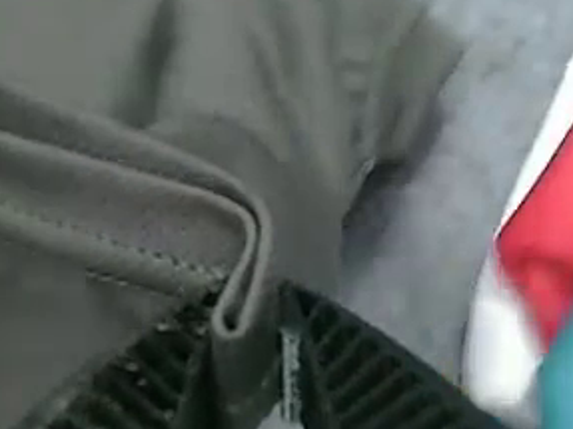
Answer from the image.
Along the camera's viewing axis, the point at <392, 92> is 10.6 inches out.
Looking at the point at <500, 368> and the point at <330, 376>, what sits nearer the lens is the point at <330, 376>.
The depth of the point at <184, 124> is 9.5 inches.
The depth at the point at <460, 156> is 11.9 inches.
The z-distance from the camera to the point at <506, 250> is 11.0 inches.
